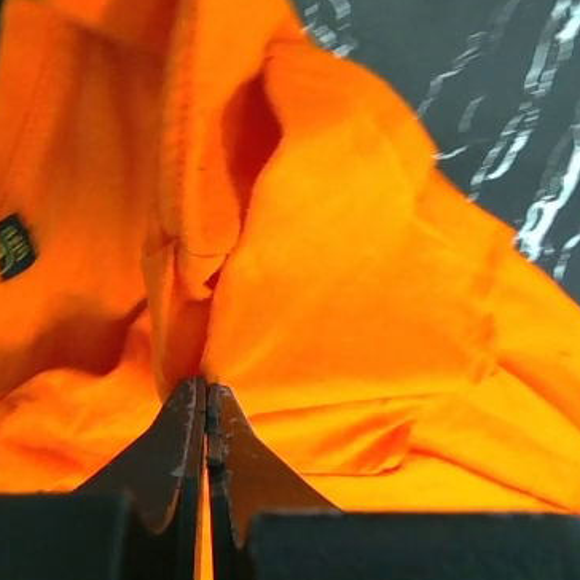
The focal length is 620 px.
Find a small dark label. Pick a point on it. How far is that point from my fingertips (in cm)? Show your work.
Where the fingertips would meet: pixel (207, 397), depth ≈ 14.9 cm
Small dark label: pixel (13, 246), depth ≈ 18.0 cm
Forward = object depth − fingertip depth = 18.0 − 14.9 = 3.1 cm
Right of the fingertips ≈ -5.7 cm
Down from the fingertips ≈ -4.0 cm
Distance = √(forward² + right² + down²) = √(3.1² + (-5.7)² + (-4.0)²) = 7.6 cm
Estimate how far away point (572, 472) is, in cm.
45.1
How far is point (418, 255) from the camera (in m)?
0.262
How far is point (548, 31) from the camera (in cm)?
26.5
